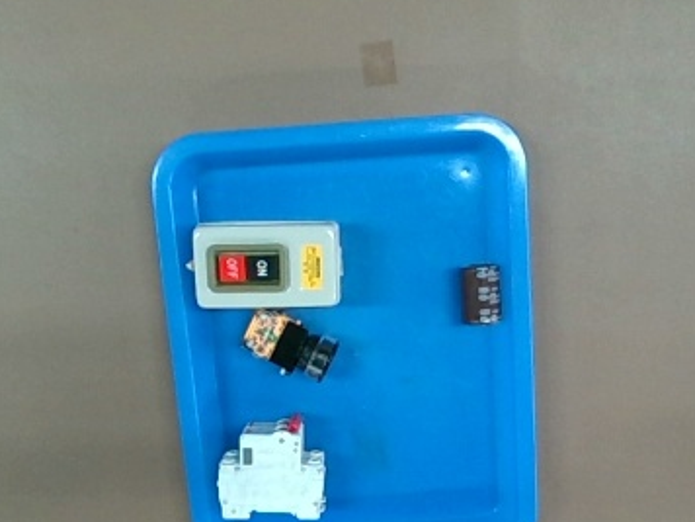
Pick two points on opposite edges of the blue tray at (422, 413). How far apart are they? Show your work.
Physical size ≈ 26.1 cm
Edges: (172, 357), (532, 333)
Apparent size = √((532 - 172)² + (357 - 333)²) = 361 px
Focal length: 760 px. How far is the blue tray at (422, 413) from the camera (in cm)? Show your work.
Distance = focal length × physical size / apparent size = 760 × 26.1 / 361 = 54.9 cm
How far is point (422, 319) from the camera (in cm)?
57.3
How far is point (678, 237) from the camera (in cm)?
56.4
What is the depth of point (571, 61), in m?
0.537
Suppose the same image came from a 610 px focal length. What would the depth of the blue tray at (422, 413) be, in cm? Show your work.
Distance = focal length × physical size / apparent size = 610 × 26.1 / 361 = 44.1 cm
